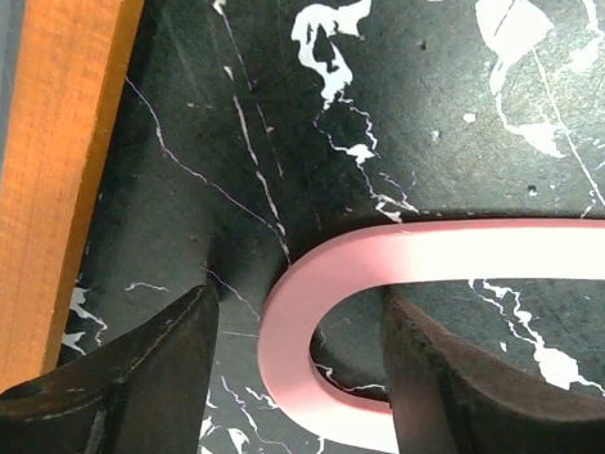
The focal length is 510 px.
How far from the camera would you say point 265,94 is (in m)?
0.126

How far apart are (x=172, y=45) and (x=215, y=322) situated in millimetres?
78

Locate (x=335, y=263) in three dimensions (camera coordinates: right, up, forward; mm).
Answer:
(9, -10, 138)

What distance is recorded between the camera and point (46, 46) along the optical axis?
0.101 m

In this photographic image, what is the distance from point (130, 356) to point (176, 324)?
19 mm

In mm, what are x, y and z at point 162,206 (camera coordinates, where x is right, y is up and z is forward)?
(-39, 6, 141)

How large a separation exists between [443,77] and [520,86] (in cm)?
1.9

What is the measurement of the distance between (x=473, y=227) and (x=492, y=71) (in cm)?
3.9

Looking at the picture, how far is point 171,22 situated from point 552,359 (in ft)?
0.481

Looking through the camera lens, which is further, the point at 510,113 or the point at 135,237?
the point at 135,237

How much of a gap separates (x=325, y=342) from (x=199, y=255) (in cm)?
4.8

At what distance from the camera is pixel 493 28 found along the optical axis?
11.6 centimetres

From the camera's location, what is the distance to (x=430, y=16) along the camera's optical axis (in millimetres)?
116

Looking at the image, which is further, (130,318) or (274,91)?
(130,318)

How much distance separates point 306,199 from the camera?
0.138 metres

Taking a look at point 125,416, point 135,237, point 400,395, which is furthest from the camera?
point 135,237

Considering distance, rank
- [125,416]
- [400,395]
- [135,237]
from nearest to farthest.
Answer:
1. [125,416]
2. [400,395]
3. [135,237]

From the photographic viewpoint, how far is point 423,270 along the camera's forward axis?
13.9 cm

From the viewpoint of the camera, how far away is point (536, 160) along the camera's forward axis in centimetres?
12.9

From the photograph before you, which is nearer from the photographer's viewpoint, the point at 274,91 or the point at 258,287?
the point at 274,91

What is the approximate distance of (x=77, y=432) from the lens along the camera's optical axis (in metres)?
0.061

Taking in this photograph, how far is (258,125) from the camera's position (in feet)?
0.425

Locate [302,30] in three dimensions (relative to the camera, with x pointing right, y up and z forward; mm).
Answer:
(0, 46, 119)
